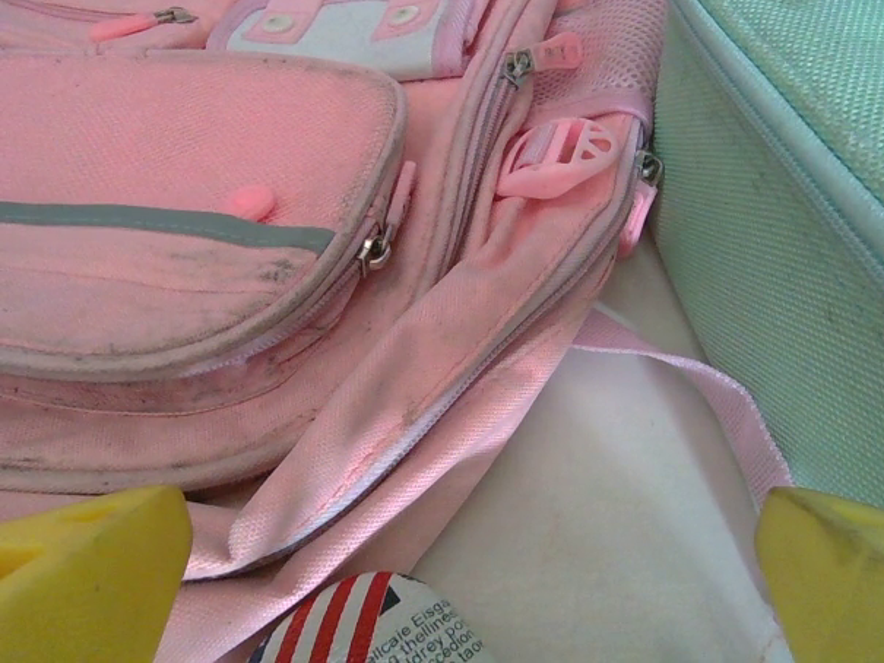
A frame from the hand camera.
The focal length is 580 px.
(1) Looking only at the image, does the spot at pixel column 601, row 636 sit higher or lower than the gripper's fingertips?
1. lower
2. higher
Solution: 1
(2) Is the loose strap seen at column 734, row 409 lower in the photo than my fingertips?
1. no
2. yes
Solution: 1
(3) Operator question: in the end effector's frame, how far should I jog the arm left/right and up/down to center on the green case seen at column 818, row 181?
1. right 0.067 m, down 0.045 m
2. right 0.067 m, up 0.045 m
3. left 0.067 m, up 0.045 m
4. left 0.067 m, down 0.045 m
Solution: 2
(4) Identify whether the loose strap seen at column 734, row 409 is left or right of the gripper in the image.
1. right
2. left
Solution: 1
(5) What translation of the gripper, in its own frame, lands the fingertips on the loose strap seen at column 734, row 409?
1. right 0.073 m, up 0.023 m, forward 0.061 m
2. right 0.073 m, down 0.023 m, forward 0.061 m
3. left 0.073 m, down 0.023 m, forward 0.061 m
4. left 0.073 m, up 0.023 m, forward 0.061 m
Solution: 2
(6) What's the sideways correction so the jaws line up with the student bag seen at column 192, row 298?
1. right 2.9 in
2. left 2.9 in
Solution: 2
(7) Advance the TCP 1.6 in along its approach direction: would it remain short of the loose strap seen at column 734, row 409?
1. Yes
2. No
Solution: 1
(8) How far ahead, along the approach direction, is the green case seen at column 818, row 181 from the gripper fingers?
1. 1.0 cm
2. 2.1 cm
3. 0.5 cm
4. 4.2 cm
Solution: 4
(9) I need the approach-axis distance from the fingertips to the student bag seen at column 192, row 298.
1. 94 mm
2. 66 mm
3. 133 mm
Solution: 2
